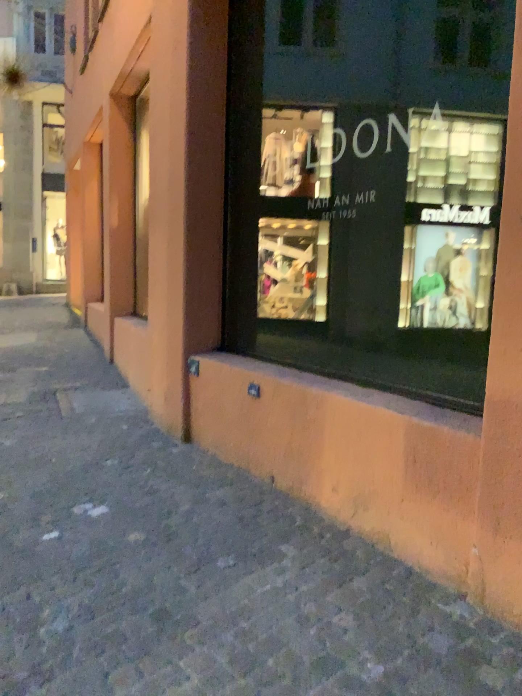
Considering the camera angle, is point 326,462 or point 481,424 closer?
point 481,424

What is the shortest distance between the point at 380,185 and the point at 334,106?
60 cm

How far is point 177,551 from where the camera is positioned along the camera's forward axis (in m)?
2.62

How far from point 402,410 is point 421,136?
129cm

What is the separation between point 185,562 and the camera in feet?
8.27

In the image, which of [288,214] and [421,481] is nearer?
[421,481]

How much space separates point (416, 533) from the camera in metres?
2.48

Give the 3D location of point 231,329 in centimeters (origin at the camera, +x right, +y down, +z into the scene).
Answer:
(-21, -8, 419)

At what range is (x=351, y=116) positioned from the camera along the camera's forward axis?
3105 millimetres

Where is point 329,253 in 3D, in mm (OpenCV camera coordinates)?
(394, -499, 3297)

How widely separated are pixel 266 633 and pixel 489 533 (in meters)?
0.89

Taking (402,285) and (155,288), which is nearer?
(402,285)

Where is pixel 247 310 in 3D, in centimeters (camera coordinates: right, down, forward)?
(-9, -21, 403)

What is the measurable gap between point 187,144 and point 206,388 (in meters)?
1.67

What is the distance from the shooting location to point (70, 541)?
2.75m

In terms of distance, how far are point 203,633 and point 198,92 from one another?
10.8ft

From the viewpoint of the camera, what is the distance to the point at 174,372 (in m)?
4.25

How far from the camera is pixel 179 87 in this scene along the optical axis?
392cm

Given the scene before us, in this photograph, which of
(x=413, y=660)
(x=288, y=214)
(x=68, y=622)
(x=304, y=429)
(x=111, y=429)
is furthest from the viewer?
(x=111, y=429)

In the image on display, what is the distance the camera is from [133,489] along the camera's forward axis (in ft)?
11.0

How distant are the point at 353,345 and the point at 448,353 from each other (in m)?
0.63

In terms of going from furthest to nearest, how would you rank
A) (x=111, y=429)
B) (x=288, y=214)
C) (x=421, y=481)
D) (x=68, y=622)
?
(x=111, y=429) → (x=288, y=214) → (x=421, y=481) → (x=68, y=622)

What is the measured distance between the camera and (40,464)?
12.5 ft
